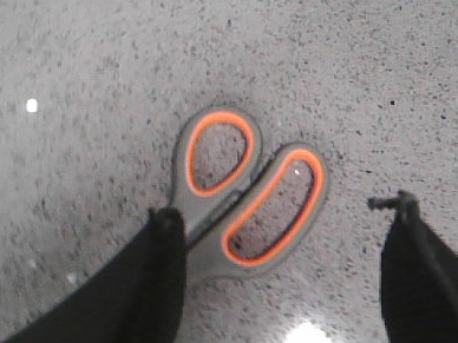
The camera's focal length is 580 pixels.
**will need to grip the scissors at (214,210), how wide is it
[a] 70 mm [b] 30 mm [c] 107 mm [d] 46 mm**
[a]

